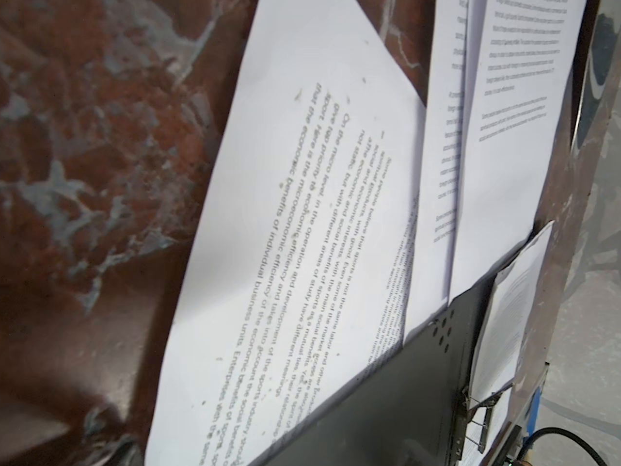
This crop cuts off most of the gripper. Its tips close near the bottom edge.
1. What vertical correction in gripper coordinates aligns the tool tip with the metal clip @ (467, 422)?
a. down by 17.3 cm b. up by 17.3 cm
a
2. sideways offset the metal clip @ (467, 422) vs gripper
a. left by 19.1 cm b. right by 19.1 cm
b
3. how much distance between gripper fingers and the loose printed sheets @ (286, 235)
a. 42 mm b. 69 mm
b
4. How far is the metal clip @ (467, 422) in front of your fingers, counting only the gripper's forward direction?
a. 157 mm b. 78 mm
a
